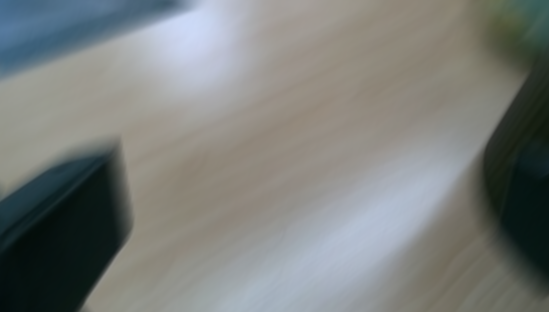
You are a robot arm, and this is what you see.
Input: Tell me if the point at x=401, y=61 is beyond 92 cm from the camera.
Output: no
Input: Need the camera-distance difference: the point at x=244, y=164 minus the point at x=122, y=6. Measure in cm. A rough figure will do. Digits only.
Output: -116
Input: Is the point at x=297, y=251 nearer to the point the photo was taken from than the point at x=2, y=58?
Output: yes
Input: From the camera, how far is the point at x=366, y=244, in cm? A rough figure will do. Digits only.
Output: 27
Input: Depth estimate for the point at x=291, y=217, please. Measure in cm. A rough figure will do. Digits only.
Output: 28
